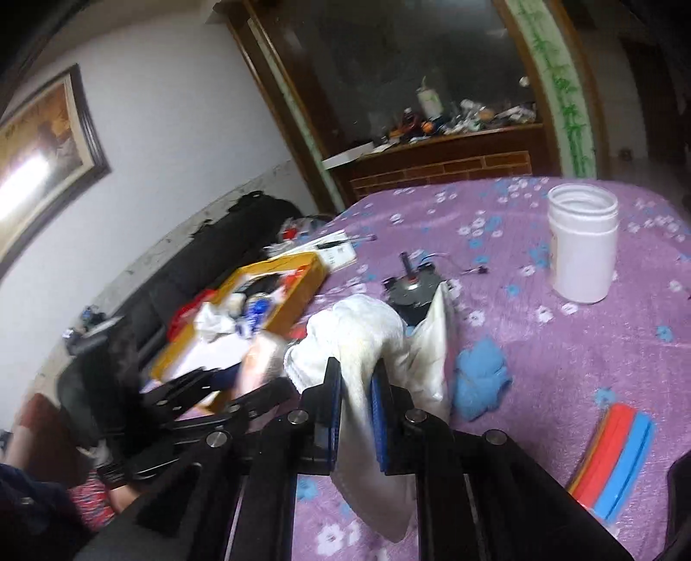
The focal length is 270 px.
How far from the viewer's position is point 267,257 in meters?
1.346

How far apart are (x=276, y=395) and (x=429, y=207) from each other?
0.510 m

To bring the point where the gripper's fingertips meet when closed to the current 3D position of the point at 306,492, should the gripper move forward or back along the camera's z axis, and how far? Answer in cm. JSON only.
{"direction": "forward", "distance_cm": 4.7}

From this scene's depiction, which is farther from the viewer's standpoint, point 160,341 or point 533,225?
point 160,341

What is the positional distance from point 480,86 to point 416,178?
0.589 metres

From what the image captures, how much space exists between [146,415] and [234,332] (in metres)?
0.311

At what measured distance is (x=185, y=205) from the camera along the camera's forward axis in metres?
1.297

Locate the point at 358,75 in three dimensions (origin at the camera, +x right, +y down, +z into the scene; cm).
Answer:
(3.2, -124.2, 110.4)

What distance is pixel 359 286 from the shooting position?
39.8cm

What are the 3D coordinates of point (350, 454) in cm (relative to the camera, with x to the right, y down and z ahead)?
(-0.1, 7.2, 10.6)

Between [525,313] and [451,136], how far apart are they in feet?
3.322

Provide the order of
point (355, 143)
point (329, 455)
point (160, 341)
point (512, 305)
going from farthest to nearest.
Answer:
point (355, 143) → point (160, 341) → point (512, 305) → point (329, 455)

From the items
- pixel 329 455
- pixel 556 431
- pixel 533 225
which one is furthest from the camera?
pixel 533 225

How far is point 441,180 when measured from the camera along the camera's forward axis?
3.605ft

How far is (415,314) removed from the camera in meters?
0.252

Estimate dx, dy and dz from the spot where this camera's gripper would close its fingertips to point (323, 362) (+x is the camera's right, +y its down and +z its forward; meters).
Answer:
(-0.016, -0.004, 0.001)

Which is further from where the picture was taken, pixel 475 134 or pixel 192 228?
pixel 192 228

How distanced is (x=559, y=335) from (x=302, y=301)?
1.132 feet

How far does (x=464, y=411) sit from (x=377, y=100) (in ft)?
5.087

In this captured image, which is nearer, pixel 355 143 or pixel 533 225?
pixel 533 225

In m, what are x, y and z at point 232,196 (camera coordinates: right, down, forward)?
(-0.780, -0.657, 1.517)

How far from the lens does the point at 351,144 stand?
1.475 m

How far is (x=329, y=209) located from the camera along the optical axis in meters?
1.833

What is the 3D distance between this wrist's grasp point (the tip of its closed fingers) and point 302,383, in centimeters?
2.8

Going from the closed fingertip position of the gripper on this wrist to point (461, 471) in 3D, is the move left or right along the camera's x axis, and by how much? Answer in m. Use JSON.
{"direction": "right", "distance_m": 0.026}

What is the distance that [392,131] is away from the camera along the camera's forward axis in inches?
49.71

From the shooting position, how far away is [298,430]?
72 mm
